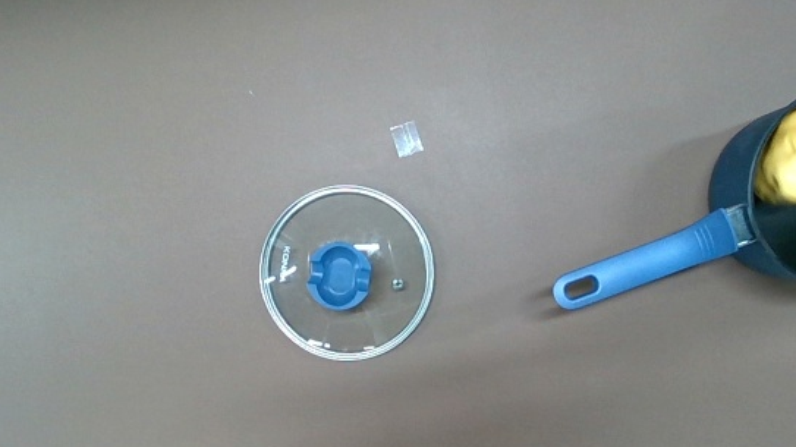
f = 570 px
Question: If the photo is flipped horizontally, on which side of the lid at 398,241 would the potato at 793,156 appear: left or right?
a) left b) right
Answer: a)

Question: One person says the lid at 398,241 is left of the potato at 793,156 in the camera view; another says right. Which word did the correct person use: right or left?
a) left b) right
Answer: a)

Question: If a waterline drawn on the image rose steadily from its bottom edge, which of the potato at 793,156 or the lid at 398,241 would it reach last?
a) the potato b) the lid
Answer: a)

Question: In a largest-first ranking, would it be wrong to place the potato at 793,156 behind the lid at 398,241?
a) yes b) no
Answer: b)

